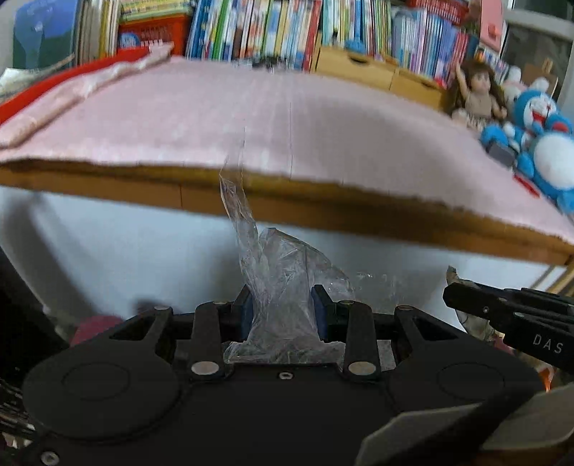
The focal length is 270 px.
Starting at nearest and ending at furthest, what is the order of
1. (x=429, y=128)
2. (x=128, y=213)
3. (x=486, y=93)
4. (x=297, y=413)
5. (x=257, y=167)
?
(x=297, y=413), (x=257, y=167), (x=128, y=213), (x=429, y=128), (x=486, y=93)

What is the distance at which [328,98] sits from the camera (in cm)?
42.0

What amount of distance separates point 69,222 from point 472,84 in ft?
3.255

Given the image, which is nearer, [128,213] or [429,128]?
[128,213]

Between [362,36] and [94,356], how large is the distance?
0.894 meters

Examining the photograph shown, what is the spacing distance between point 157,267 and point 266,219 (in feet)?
0.676

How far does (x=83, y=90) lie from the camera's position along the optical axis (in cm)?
29.5

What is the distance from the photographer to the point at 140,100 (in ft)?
0.969

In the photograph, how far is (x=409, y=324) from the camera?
0.259 ft

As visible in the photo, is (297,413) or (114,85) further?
(114,85)

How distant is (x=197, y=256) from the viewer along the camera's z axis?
0.343m

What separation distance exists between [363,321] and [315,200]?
6.44 inches

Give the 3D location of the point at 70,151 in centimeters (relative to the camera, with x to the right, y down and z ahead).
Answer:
(-20.7, -7.3, 19.0)

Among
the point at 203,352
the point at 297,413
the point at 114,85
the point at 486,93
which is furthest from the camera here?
the point at 486,93

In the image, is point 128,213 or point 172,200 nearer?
point 172,200

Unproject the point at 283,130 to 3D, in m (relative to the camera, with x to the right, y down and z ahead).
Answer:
(-0.001, -0.101, 0.271)

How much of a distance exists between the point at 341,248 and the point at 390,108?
0.337m

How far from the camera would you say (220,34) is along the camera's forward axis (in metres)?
0.598

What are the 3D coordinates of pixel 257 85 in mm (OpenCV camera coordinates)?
(-48, -241, 411)

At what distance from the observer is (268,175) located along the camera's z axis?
216mm

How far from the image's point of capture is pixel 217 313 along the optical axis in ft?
0.301

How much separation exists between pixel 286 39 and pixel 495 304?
2.584 feet

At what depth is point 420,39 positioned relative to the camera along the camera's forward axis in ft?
1.930
